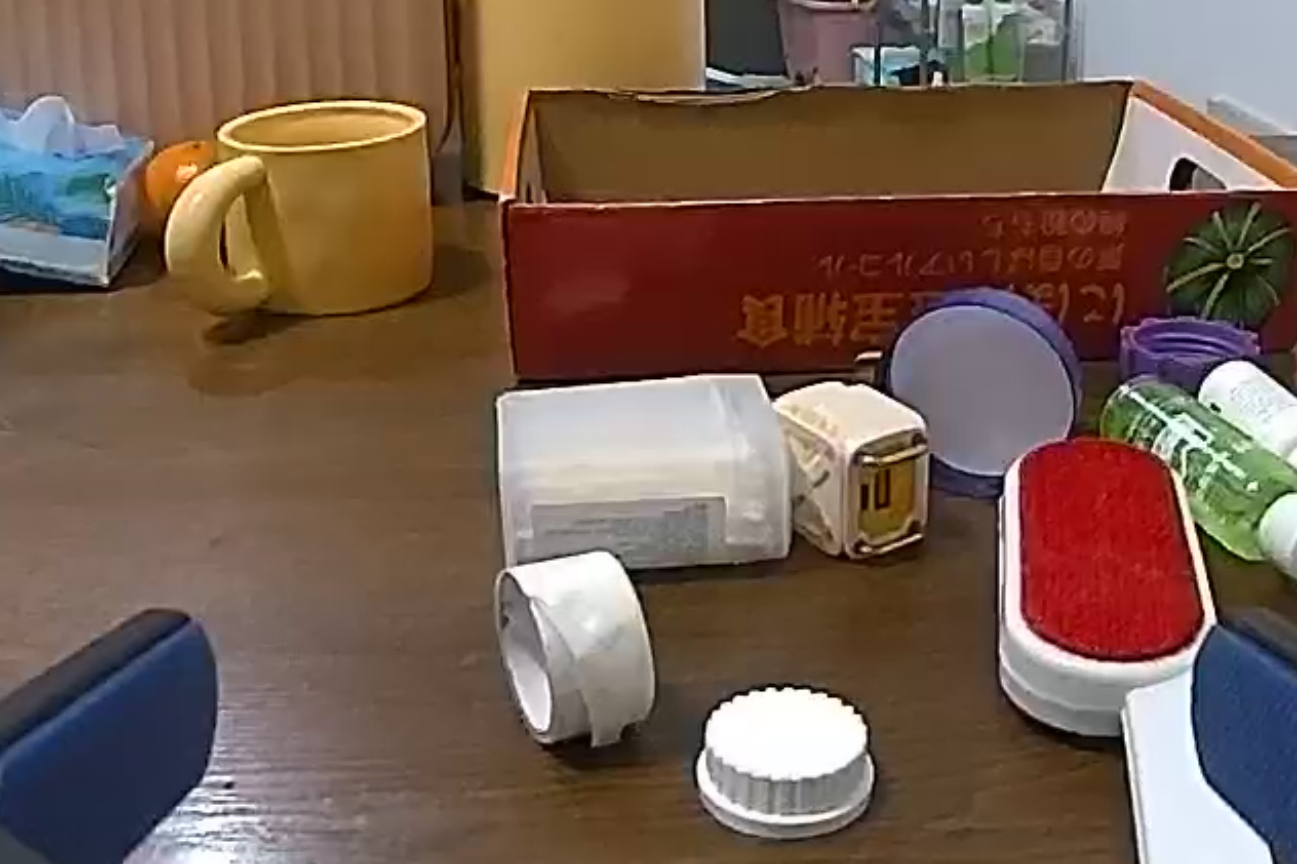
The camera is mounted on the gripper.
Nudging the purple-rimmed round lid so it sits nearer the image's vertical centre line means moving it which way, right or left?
left
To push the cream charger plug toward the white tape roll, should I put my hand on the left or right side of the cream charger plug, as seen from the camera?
right
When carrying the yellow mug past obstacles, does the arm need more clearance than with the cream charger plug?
yes
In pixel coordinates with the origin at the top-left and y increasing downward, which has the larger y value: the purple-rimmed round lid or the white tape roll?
the white tape roll
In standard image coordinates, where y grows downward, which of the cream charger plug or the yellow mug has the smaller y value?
the yellow mug
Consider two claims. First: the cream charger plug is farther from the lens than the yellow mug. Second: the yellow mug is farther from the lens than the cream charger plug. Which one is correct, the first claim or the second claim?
the second claim
